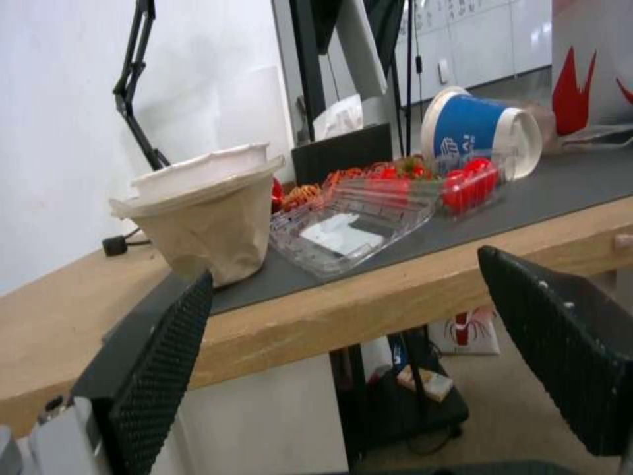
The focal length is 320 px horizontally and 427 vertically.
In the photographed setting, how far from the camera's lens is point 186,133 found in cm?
78.5

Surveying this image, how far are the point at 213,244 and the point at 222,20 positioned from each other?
669 millimetres

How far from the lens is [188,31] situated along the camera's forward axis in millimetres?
750

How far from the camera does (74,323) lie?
0.944 feet

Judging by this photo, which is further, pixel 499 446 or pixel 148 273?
pixel 499 446

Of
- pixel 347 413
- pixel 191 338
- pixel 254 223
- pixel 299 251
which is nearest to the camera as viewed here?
pixel 191 338

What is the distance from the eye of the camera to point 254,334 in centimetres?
19.0

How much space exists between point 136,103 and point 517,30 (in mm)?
2761

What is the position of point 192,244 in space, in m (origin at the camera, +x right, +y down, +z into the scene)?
(-0.089, 0.001, 0.225)

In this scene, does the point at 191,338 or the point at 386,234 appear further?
the point at 386,234

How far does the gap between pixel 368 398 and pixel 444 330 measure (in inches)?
17.57

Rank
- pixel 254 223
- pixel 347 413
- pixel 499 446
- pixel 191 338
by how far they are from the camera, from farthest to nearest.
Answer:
1. pixel 347 413
2. pixel 499 446
3. pixel 254 223
4. pixel 191 338

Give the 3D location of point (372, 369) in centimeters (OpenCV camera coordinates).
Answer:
(19.5, 34.1, 116.5)

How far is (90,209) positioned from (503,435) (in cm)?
130.9

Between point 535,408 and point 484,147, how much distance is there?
1064 mm

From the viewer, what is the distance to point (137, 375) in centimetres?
7.5

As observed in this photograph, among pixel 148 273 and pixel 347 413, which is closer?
pixel 148 273

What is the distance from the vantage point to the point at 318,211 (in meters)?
0.394

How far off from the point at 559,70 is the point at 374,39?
90.5cm

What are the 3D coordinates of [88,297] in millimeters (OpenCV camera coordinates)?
(-266, 47, 366)

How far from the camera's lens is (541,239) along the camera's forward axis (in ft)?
0.647

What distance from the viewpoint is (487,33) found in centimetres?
243.6

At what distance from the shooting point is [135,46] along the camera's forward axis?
0.645m
